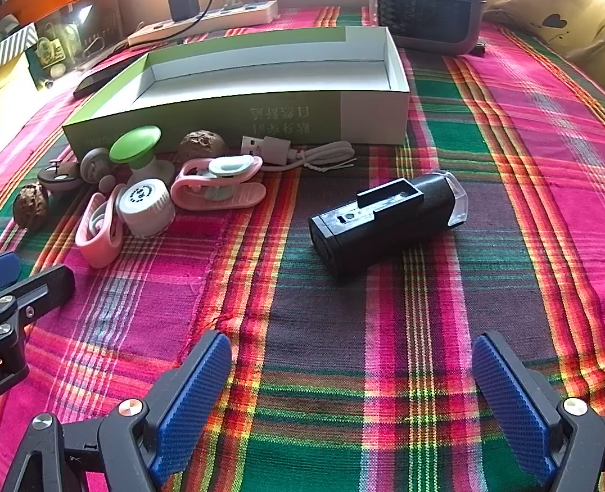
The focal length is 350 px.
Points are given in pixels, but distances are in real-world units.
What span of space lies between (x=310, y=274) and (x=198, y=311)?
0.161 feet

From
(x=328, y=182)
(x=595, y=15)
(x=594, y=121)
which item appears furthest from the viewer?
(x=595, y=15)

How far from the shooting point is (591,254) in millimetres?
127

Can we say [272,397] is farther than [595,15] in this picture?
No

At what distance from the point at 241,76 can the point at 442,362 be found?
0.920 feet

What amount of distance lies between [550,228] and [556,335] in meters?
0.061

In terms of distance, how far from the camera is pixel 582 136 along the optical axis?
19.4 cm

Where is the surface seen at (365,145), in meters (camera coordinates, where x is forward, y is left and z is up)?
(0.195, -0.036, 0.059)

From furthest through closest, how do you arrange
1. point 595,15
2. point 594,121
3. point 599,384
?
point 595,15 → point 594,121 → point 599,384

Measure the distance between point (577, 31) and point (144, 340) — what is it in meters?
0.709

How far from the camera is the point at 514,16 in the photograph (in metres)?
0.403

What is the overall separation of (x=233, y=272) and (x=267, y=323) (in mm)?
30

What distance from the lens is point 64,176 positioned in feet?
0.637

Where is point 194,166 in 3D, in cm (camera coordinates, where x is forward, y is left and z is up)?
(16.9, 5.6, 4.0)

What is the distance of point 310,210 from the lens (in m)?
0.166

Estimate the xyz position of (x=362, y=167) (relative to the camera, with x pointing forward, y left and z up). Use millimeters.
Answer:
(183, -32, 43)

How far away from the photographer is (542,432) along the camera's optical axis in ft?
0.178

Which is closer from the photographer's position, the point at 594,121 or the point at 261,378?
the point at 261,378

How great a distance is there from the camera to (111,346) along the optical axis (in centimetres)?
12.8

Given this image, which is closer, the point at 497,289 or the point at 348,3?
the point at 497,289

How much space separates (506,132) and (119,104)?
1.041ft

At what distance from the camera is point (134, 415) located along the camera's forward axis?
0.225 feet

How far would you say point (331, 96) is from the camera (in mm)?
171
